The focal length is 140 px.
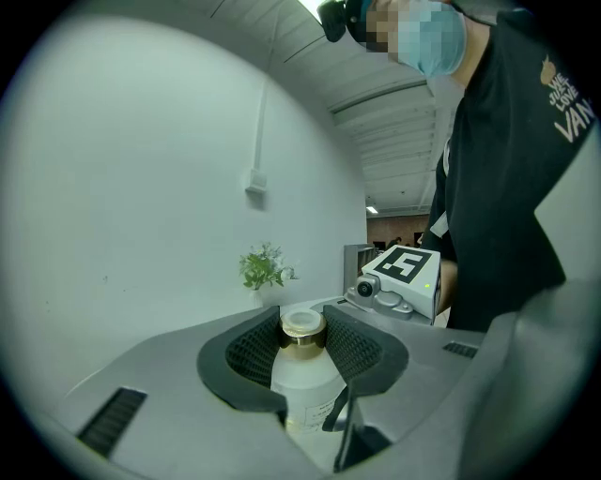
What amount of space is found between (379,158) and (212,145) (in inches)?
114.31

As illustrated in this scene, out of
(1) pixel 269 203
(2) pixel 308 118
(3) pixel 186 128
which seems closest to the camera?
(3) pixel 186 128

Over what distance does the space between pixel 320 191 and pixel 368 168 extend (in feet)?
7.85

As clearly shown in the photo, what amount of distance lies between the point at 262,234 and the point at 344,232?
1003 millimetres

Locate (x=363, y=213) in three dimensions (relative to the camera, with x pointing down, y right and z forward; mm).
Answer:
(-403, 984, 2099)

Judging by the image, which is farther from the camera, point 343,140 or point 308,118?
point 343,140

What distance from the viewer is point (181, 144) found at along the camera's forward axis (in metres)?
0.38

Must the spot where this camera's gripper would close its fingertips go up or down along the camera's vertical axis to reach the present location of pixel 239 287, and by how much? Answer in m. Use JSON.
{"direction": "down", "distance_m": 0.156}

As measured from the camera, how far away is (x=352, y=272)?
137.7 cm

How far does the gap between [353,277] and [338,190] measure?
892 millimetres

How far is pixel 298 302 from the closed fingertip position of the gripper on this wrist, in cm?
82.2

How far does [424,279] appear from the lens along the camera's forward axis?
0.12m

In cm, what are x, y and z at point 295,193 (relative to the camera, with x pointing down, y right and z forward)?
(-28.4, -3.6, 85.9)

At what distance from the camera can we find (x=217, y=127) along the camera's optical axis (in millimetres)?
472

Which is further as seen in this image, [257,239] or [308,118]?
[308,118]

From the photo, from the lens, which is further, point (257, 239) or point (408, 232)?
point (408, 232)

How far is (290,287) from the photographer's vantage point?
80.4cm

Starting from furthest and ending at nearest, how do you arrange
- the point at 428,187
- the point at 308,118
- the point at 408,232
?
the point at 408,232
the point at 428,187
the point at 308,118

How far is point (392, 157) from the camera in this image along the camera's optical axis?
223.4 centimetres

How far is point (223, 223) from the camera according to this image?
0.52 meters

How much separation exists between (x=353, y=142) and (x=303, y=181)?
1776mm

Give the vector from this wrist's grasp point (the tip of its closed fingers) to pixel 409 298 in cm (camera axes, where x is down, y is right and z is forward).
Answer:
(1.1, 10.9, 1.4)

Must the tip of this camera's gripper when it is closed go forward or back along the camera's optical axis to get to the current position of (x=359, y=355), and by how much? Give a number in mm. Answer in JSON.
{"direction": "back", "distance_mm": 44}

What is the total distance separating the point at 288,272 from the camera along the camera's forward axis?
51.0cm

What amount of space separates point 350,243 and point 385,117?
5.755 feet

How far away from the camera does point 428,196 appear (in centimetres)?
359.4

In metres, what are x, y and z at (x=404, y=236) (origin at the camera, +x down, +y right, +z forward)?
(-0.087, 4.185, 5.019)
